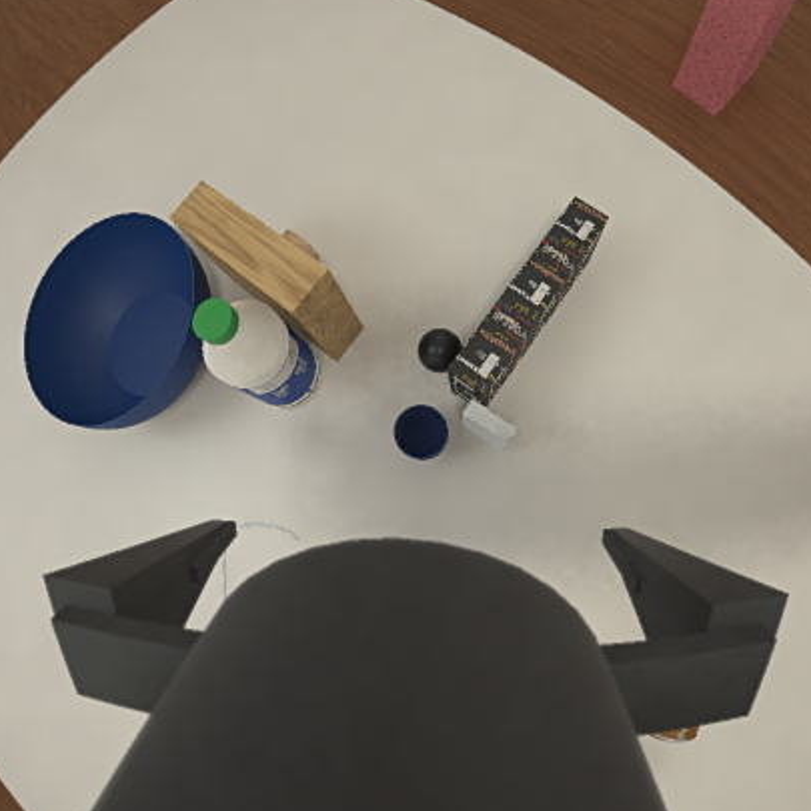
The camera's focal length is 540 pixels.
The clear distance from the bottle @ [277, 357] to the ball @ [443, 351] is 3.6 inches.
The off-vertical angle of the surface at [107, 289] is 40°.
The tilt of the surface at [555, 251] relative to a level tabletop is 0°.
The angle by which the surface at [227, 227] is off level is 0°.
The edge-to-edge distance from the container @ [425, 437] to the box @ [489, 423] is 0.5 inches.
